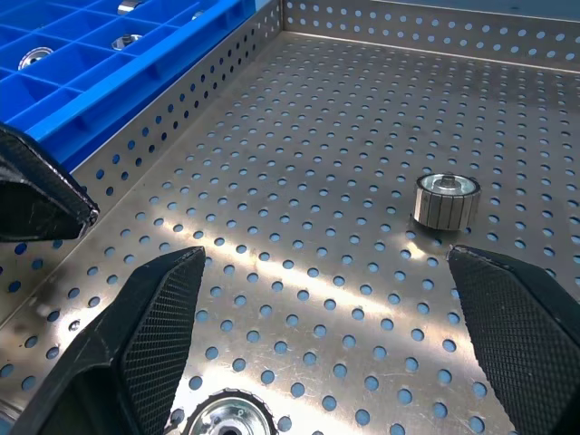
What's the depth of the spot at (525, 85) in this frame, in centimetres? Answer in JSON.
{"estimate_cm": 36.4}
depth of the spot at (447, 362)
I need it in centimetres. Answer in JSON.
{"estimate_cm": 18.7}
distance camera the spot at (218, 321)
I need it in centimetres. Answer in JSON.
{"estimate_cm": 20.9}
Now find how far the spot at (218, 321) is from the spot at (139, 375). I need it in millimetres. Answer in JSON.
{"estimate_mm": 151}
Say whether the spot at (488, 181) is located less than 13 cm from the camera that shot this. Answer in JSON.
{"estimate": false}
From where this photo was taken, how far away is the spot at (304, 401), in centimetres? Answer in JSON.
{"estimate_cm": 17.8}
